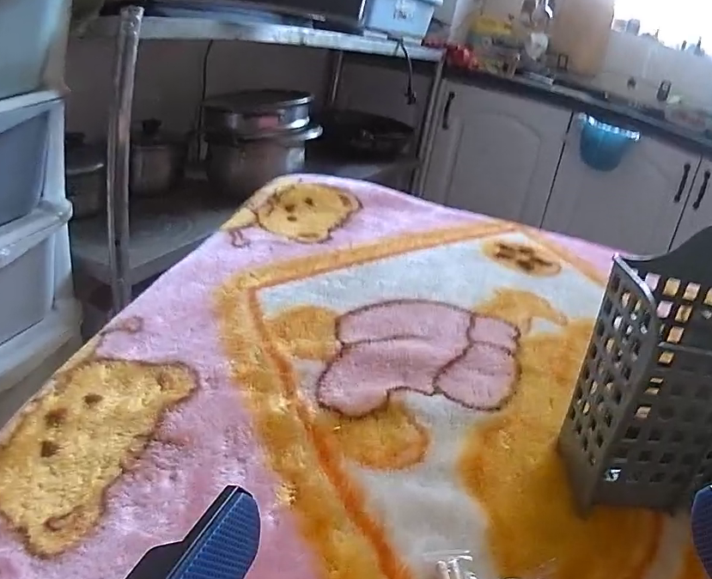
Question: For my depth test, please say which of the pink blanket-covered table seen at <124, 473> and point <507, 76> is the farther object.
Answer: point <507, 76>

Question: Is point <531, 250> more in the foreground than point <495, 344>? Return a boolean.
Answer: false

Question: What is the distance between the camera and point <220, 447>? (in m) Roughly is fine.
Answer: ~0.27 m

Question: distance the pink blanket-covered table seen at <124, 473> and point <672, 147>
(in m) Roughly is fine.
Answer: ~1.56 m

Question: How far back from point <507, 284> is point <619, 203> along the optical axis? (in m) Roughly is fine.
Answer: ~0.94 m

Question: How far is point <672, 147> from me, looking through this camera? (in m) Roughly is fine.
Answer: ~1.30 m

